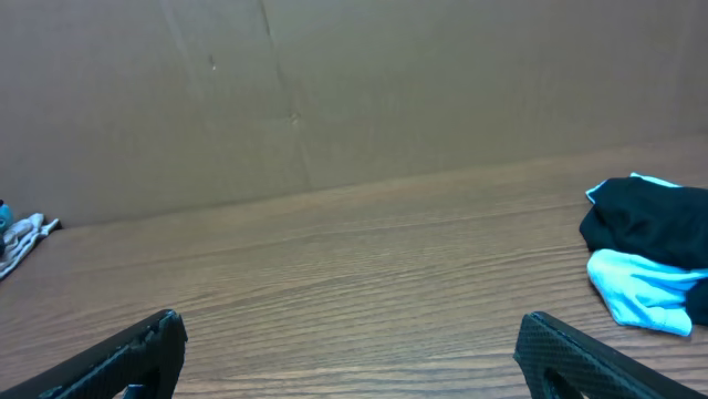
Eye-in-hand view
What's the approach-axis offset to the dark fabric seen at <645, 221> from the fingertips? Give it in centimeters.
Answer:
22.9 centimeters
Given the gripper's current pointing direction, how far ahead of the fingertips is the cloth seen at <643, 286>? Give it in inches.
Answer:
6.5 inches
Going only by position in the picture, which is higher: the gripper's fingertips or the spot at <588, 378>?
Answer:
the gripper's fingertips
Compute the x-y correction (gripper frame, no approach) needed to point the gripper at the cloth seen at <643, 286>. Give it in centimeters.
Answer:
24.0 centimeters right; 11.6 centimeters down
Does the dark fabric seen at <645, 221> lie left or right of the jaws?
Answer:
right
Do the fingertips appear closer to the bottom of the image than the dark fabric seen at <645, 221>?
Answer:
yes
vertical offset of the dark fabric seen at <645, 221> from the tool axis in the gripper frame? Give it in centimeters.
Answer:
8.9 centimeters down
